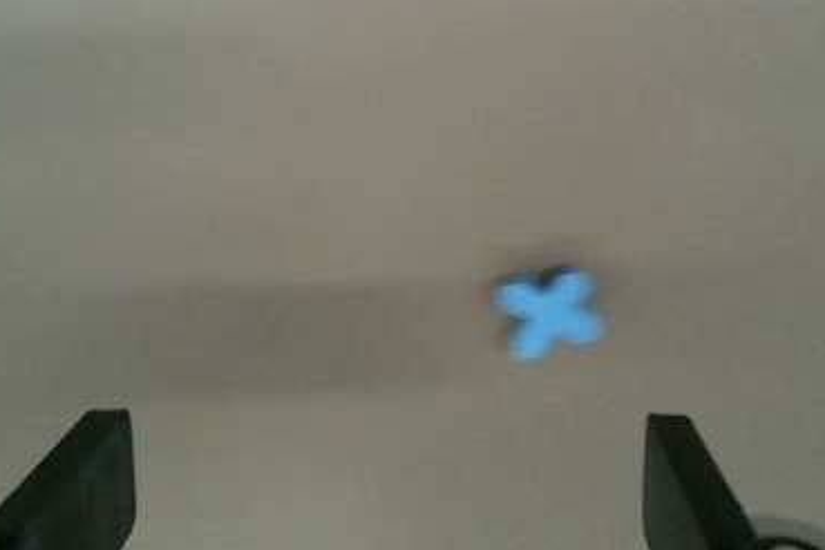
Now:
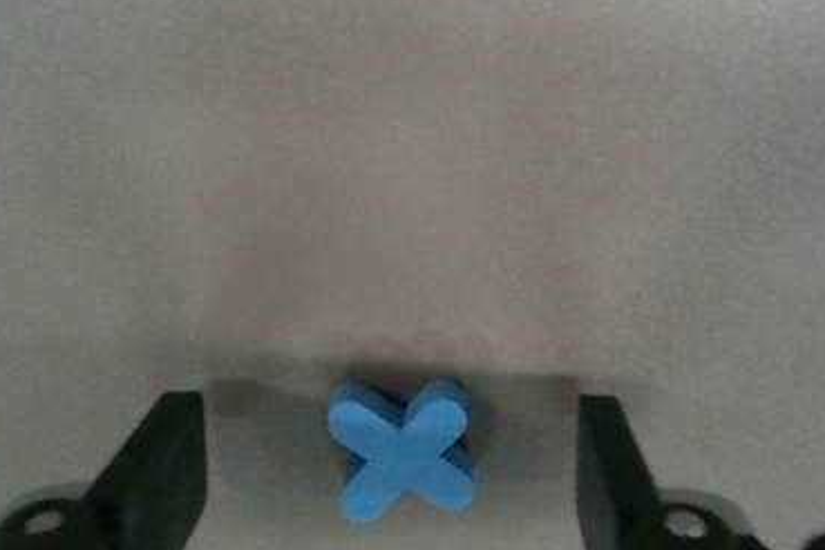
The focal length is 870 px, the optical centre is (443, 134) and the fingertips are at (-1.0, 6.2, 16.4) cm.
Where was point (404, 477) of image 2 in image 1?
[555, 326]
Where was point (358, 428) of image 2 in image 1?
[521, 298]
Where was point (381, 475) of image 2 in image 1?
[539, 327]
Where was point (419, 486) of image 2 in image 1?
[565, 331]
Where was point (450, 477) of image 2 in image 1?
[583, 321]
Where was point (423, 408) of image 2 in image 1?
[563, 280]
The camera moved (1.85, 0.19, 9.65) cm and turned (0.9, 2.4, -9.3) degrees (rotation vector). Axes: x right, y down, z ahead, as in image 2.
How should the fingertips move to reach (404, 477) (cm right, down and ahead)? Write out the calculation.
In image 1: (555, 326)
Lens distortion: small
With the camera's turn undone = (555, 326) rotated by (-0.9, -2.4, 9.3) degrees = (485, 352)
Parallax in y = 352 - 477 = -125 px
Pixels from centre = 352 - 134 = 218 px
Depth = (focal length × move down - pixels from centre × move ahead) / parallax = (870 × 0.19 - 218 × 9.65) / (-125) = (165.3 - 2103.7) / (-125) = -1938.4 / (-125) = 15.5 cm
Right of the camera = (x - centre x) × depth / focal length = (404 - 443) × 15.5 / 870 = -0.7 cm
Down from the camera = (y - centre y) × depth / focal length = (477 - 134) × 15.5 / 870 = 6.1 cm
From the fingertips = (right, down, depth) - fingertips = (-0.7, 6.1, 15.5) - (-1.0, 6.2, 16.4) = (0.3, -0.1, -0.9) cm
Between the fingers? yes
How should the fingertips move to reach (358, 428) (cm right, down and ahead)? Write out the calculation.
In image 1: (521, 298)
Lens distortion: small
With the camera's turn undone = (521, 298) rotated by (-0.9, -2.4, 9.3) degrees = (456, 319)
Parallax in y = 319 - 428 = -109 px
Pixels from centre = 319 - 134 = 185 px
Depth = (focal length × move down - pixels from centre × move ahead) / parallax = (870 × 0.19 - 185 × 9.65) / (-109) = (165.3 - 1785.25) / (-109) = -1619.95 / (-109) = 14.9 cm
Right of the camera = (x - centre x) × depth / focal length = (358 - 443) × 14.9 / 870 = -1.5 cm
Down from the camera = (y - centre y) × depth / focal length = (428 - 134) × 14.9 / 870 = 5.0 cm
From the fingertips = (right, down, depth) - fingertips = (-1.5, 5.0, 14.9) - (-1.0, 6.2, 16.4) = (-0.5, -1.2, -1.5) cm
Between the fingers? maybe
